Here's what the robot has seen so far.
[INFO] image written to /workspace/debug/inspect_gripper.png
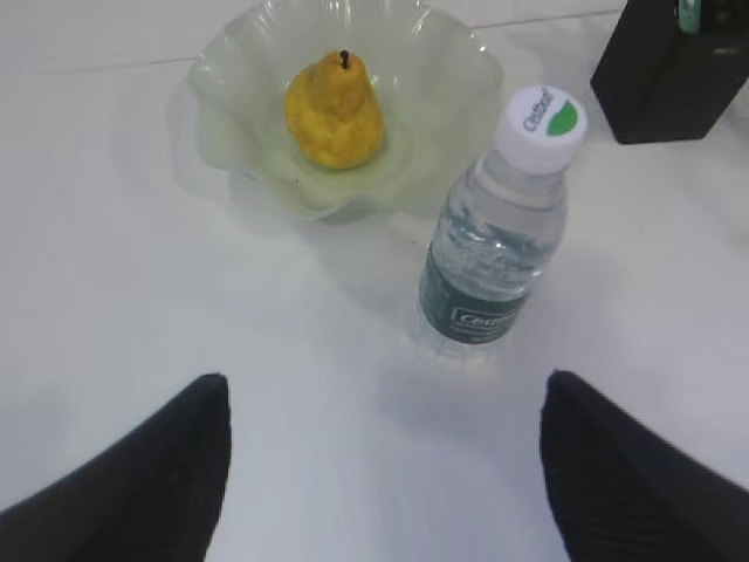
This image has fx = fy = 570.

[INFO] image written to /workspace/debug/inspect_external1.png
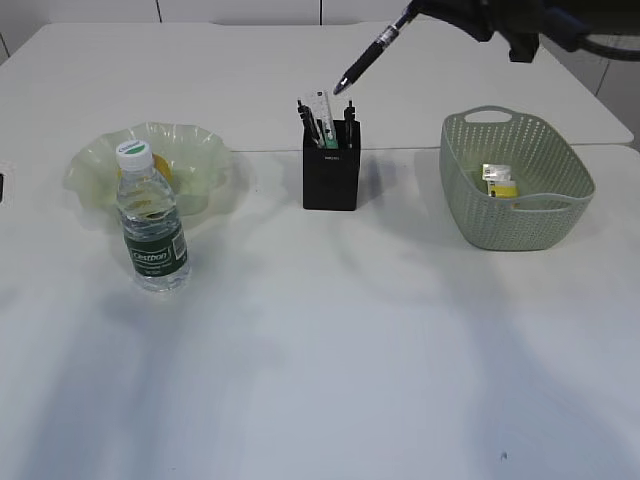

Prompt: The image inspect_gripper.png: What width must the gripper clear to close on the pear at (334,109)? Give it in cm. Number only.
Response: 6.4

